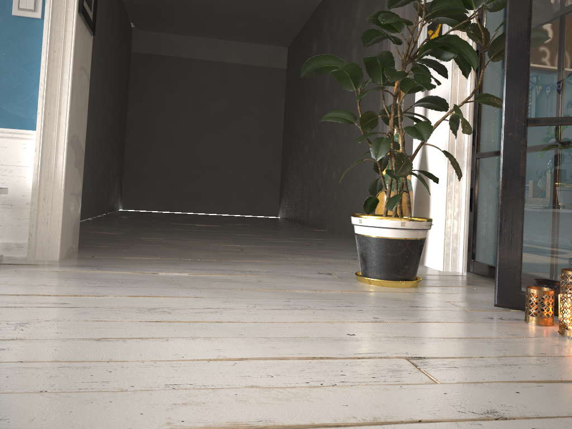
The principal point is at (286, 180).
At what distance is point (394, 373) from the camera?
102cm

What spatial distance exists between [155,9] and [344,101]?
11.7 feet

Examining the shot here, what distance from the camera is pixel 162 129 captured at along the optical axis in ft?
27.1

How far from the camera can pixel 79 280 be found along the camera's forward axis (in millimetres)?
1844

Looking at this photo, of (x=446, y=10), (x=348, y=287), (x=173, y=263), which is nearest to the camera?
(x=348, y=287)

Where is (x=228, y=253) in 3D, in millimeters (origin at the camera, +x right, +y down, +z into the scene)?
(-342, 432, 2921)

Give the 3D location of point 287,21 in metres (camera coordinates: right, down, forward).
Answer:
(0.02, -2.40, 7.44)

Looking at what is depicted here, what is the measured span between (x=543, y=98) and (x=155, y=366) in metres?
1.49

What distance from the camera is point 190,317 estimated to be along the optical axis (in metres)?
1.40

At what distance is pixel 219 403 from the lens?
821mm

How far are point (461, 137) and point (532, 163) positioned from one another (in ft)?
3.42

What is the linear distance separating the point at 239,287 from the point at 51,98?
1.28m

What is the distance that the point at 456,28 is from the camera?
2.24 m

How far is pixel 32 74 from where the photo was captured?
2.31m

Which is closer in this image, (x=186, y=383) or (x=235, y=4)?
(x=186, y=383)

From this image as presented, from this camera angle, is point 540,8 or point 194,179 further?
point 194,179

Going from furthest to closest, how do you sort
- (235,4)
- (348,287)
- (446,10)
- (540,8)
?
(235,4)
(446,10)
(348,287)
(540,8)

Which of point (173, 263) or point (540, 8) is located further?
point (173, 263)

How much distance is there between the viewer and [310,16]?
23.6ft

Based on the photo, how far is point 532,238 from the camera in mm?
1687

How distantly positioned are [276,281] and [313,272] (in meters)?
0.35

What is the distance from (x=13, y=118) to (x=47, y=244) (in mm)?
604

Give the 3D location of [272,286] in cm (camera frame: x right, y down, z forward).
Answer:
(-5, 42, 194)
